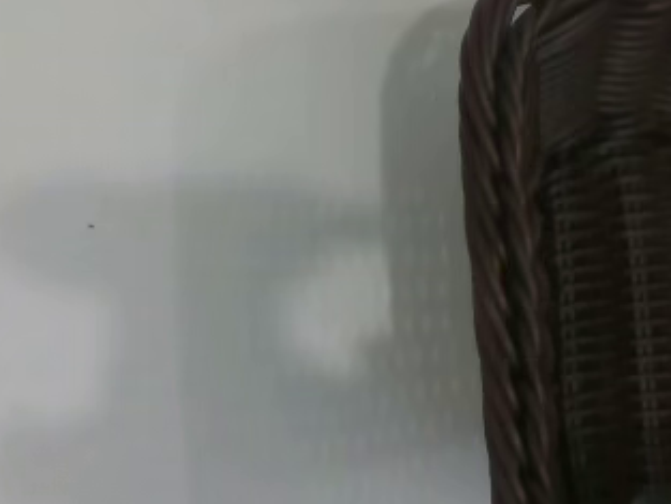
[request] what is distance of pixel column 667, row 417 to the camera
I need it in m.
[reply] 0.406 meters.
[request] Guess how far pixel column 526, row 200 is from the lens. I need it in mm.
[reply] 329 millimeters.
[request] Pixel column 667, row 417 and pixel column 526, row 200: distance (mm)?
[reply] 116 millimeters.
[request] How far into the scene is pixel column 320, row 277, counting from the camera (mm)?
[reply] 416 millimeters.
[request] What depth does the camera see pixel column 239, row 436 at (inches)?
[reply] 16.2 inches.
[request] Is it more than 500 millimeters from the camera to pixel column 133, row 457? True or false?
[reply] False.
